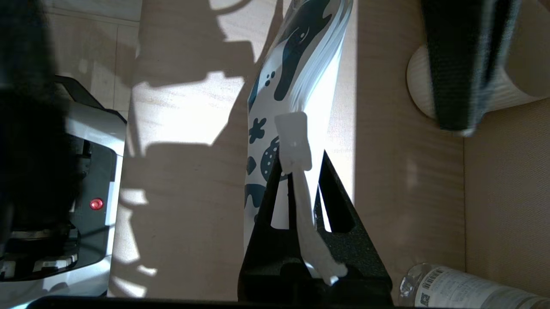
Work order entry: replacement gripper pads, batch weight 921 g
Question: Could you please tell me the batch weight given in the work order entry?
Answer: The batch weight is 921 g.

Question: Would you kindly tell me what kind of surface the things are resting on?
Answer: They are on a light, wood-look surface.

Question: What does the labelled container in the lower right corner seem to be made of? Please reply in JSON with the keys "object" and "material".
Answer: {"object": "labelled container", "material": "clear plastic or glass"}

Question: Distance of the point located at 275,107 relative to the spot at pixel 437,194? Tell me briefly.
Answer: About 0.251 meters apart.

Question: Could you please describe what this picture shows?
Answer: A black gripper reaches towards a white item printed with dark blue-grey shapes, with a clear container with a printed label at the lower right and a grey and black device with a red button on the left.

